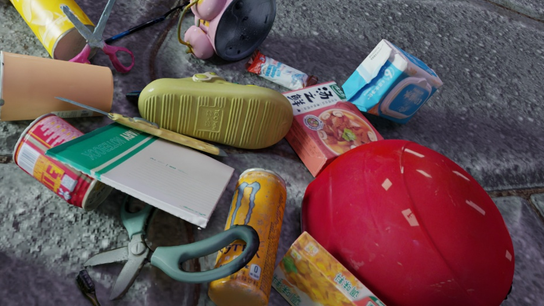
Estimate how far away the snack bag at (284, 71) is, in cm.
77.3
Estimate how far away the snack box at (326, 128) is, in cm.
71.0
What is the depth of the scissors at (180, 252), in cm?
52.5
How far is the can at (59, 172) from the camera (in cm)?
55.2
